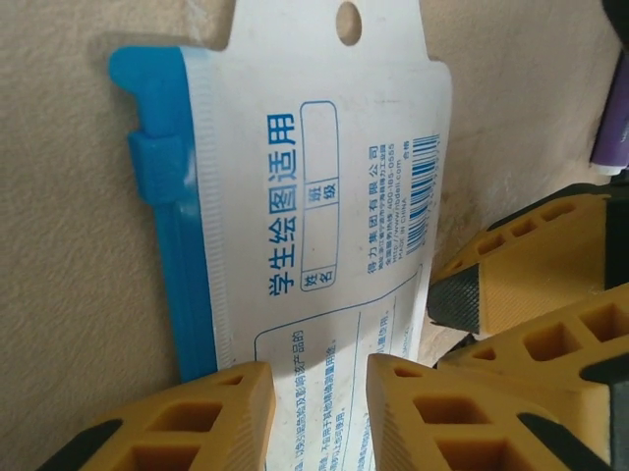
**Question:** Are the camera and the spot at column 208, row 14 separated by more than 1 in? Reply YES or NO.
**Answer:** YES

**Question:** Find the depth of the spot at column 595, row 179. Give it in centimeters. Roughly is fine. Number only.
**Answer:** 22

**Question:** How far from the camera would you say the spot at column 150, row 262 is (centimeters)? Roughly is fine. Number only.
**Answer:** 7

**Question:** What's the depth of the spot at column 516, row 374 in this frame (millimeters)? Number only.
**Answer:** 82

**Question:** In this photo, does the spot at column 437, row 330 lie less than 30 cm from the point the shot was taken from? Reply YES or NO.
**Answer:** YES

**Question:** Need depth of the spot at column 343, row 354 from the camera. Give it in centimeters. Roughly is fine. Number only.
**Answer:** 11

